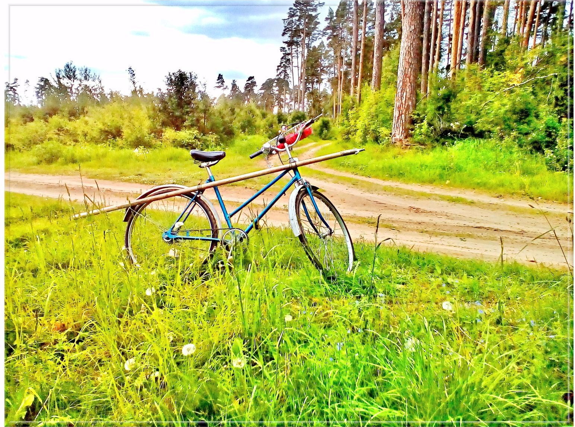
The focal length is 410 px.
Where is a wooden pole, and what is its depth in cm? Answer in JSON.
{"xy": [222, 183], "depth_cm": 297.3}
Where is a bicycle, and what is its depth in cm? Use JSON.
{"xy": [208, 232], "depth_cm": 295.5}
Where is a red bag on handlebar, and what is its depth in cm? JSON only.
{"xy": [294, 135], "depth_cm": 292.3}
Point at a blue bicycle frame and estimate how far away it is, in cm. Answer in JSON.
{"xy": [229, 216], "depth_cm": 296.7}
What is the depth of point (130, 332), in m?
2.486
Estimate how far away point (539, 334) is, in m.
2.405
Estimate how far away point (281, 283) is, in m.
2.646
